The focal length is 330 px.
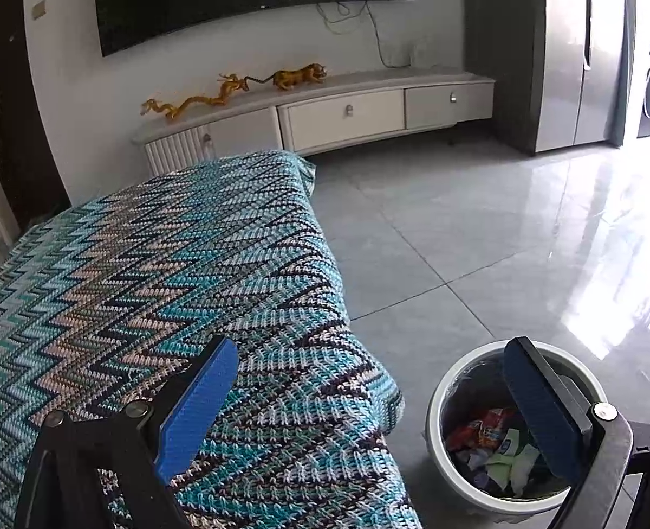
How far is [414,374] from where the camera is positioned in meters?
0.68

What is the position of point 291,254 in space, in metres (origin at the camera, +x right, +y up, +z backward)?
(-0.029, 0.008, -0.293)

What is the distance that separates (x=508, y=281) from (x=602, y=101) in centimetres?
161.8

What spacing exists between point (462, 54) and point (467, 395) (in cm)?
196.4

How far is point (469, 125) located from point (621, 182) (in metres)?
0.96

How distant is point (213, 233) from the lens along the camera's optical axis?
342 millimetres

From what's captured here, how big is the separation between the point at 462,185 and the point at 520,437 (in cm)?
110.1

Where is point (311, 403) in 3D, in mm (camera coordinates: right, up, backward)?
(-9, -79, -180)

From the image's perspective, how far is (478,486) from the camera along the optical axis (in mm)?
398

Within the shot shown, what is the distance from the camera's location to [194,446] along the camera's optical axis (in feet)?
0.26

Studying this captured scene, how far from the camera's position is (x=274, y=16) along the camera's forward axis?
1.25 metres

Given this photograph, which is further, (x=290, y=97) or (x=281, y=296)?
(x=290, y=97)

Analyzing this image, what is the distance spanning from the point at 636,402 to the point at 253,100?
165.1 cm

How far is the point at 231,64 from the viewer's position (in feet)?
4.34

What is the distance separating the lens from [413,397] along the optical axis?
2.090 ft

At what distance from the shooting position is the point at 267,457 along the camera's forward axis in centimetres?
15.9

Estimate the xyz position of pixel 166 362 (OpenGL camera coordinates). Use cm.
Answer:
(-11.7, -7.1, -21.7)

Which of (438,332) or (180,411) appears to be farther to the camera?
(438,332)

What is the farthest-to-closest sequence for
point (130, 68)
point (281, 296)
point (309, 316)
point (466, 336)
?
1. point (130, 68)
2. point (466, 336)
3. point (281, 296)
4. point (309, 316)

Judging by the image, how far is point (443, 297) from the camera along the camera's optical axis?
0.84m

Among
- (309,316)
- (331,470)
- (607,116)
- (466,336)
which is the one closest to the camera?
(331,470)

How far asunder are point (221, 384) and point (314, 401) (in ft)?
0.31
